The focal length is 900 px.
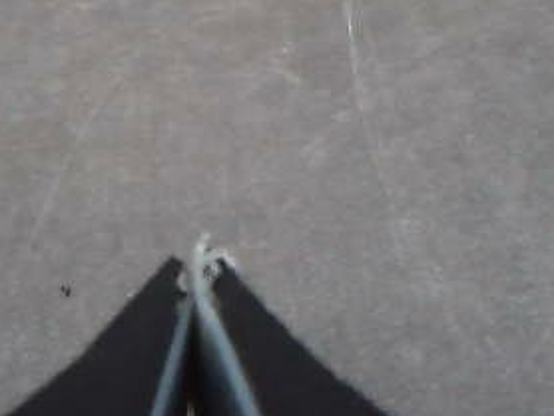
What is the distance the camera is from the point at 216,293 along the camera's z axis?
0.115m

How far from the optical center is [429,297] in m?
0.293

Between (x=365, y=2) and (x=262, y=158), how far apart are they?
0.138 m

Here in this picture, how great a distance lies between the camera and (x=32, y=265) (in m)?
0.297

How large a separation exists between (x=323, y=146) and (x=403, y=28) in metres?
0.102

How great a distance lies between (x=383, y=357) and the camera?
0.902 feet

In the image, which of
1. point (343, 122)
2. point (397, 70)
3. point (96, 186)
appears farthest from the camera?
point (397, 70)

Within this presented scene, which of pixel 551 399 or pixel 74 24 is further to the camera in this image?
pixel 74 24

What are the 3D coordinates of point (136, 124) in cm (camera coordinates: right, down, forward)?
(-5.7, -3.4, 35.9)

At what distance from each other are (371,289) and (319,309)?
1.9 centimetres

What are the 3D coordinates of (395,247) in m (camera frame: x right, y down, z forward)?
(0.040, 0.013, 0.310)

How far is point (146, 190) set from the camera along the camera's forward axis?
1.078 feet

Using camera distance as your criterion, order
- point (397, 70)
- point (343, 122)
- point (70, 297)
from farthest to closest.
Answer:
point (397, 70) → point (343, 122) → point (70, 297)

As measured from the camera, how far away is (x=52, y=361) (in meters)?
0.268

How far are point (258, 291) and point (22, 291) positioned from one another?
7.5 cm

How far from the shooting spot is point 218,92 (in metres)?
0.379

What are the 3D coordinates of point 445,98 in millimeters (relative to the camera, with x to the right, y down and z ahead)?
(70, -46, 380)

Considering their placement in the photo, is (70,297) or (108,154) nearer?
(70,297)

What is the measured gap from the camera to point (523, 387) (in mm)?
269

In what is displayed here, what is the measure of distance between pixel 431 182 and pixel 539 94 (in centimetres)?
8.0

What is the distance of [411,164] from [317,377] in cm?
25.6

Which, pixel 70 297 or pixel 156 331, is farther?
pixel 70 297

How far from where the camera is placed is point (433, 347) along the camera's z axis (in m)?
0.279
